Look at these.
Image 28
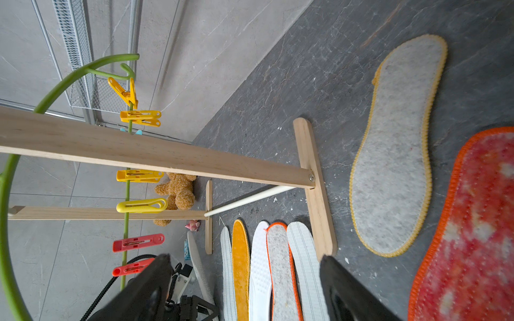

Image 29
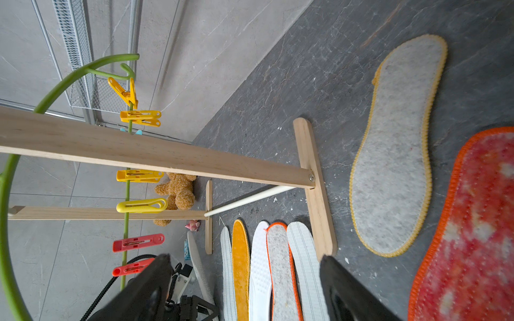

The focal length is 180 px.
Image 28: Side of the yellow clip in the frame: left.
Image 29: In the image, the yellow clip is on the left.
